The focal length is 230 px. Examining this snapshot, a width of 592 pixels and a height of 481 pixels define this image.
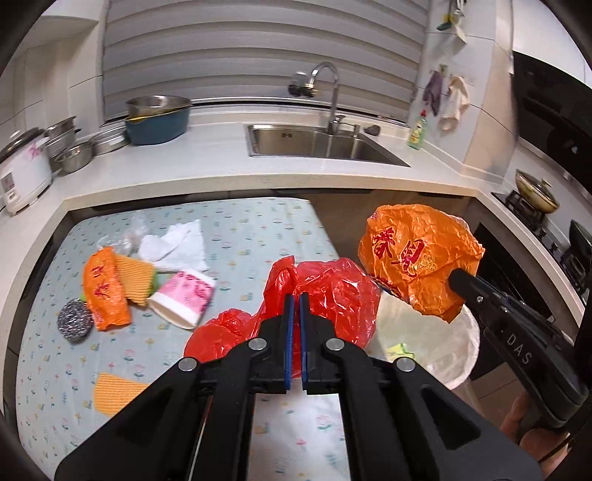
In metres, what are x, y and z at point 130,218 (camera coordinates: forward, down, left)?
(0.451, -0.054, 0.411)

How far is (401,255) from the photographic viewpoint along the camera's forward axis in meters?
0.197

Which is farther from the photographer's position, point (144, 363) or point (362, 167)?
point (362, 167)

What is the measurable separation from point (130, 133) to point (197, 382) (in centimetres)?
90.8

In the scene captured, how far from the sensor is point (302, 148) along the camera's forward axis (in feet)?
3.239

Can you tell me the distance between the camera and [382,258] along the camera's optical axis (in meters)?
0.214

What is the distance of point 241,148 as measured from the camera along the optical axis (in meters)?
0.649

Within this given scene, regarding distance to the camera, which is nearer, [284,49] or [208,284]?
[208,284]

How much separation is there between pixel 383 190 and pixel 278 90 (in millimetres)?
697

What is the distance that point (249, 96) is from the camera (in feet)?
2.918

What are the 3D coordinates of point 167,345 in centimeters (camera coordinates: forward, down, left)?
(25.4, 14.6, 18.0)

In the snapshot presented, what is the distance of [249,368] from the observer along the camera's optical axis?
67 millimetres

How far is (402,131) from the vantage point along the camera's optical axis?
1130 mm

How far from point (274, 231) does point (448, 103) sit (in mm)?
1079

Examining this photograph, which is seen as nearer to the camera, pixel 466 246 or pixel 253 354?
pixel 253 354

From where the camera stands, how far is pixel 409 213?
19.9 cm

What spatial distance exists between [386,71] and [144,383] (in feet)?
4.815

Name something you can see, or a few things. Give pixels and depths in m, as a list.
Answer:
- bin [444, 344]: 0.405 m
- red bag [325, 296]: 0.128 m
